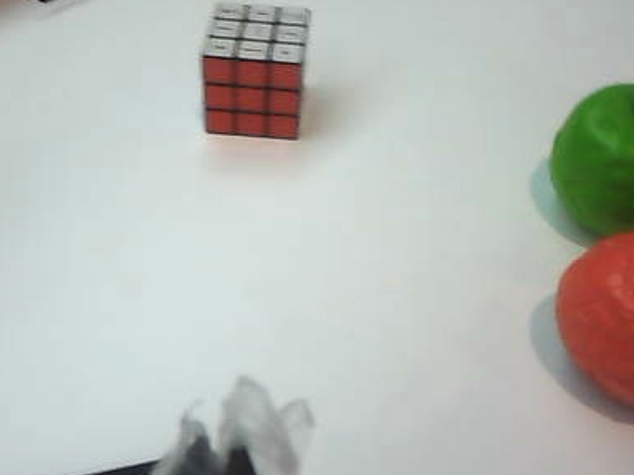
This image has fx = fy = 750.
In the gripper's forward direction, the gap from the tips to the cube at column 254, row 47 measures 337 mm.
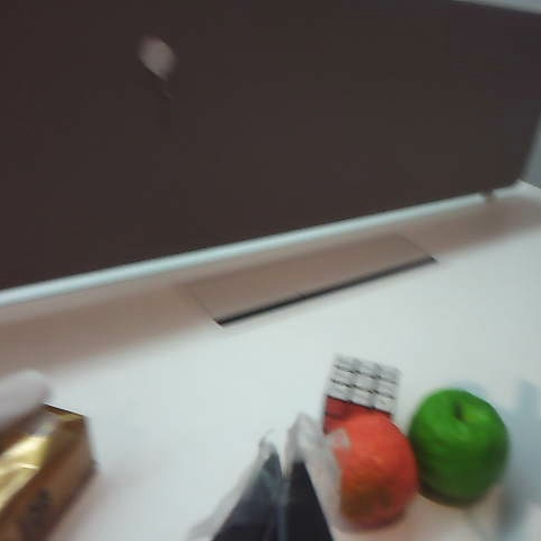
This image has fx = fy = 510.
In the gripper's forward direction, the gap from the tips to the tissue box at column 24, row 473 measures 151 mm.
